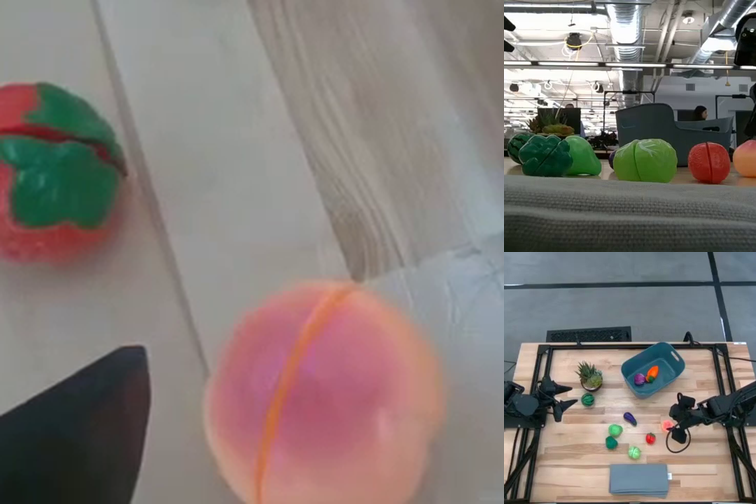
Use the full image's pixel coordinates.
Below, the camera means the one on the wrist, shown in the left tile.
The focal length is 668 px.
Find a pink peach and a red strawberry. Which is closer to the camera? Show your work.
Pink peach: at (324, 406), depth ≈ 12.7 cm
Red strawberry: at (33, 172), depth ≈ 15.4 cm
Comparison: 12.7 < 15.4
Answer: pink peach
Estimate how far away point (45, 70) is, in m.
0.21
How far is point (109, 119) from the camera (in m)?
0.20
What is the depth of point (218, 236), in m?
0.19
